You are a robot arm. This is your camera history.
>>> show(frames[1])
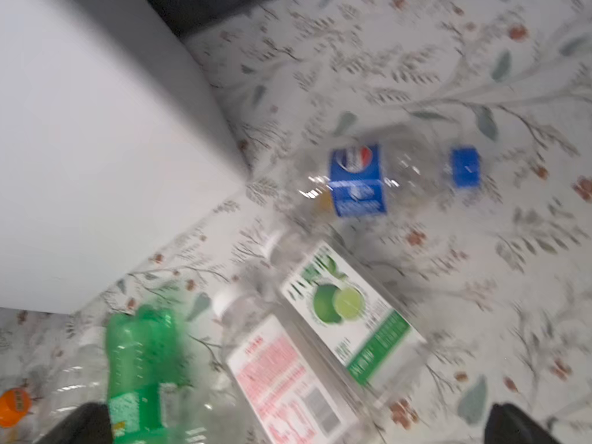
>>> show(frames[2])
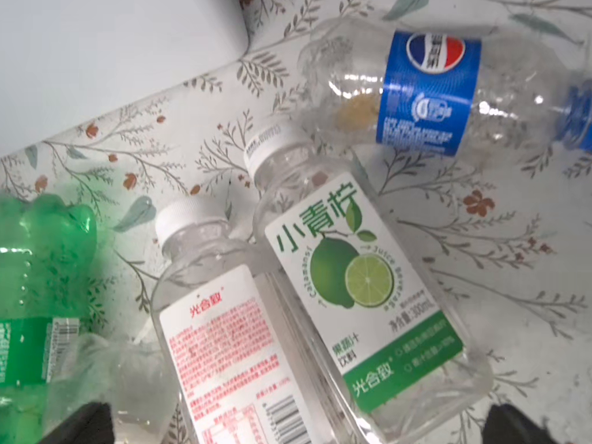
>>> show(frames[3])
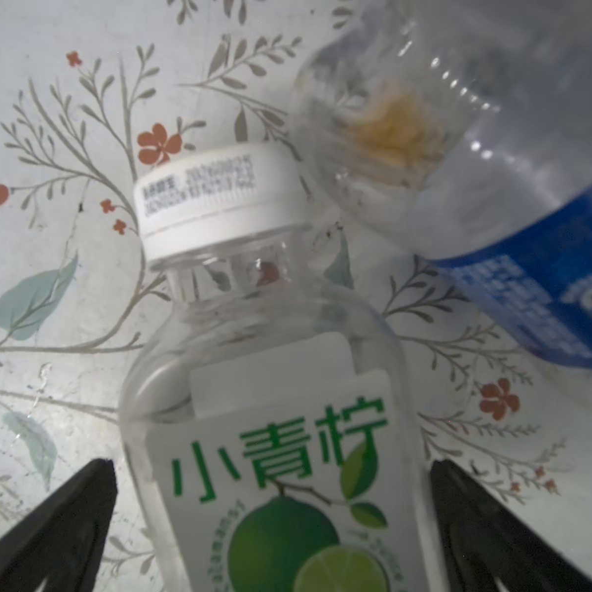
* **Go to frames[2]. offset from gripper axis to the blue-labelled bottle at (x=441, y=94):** right by 6.8 centimeters; up by 4.9 centimeters
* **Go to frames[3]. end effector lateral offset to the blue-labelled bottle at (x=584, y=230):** right by 5.2 centimeters
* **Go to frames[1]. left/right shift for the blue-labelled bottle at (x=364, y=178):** right by 5.4 centimeters
